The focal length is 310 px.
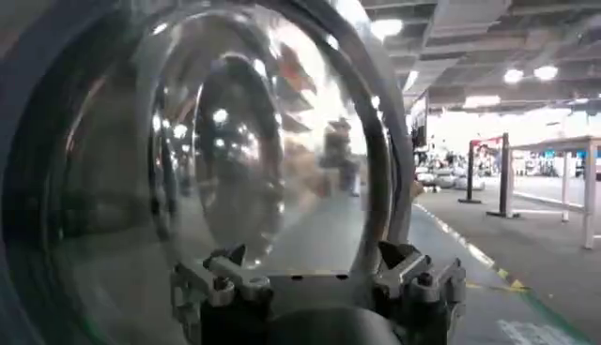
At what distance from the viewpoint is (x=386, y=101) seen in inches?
15.47

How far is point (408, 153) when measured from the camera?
41.5 cm

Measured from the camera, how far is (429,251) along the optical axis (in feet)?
7.103

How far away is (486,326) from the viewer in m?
1.134

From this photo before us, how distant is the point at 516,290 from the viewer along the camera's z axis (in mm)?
1464

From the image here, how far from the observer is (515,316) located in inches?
47.76

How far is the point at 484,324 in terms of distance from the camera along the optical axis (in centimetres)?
114.9

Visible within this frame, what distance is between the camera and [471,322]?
1.161 m
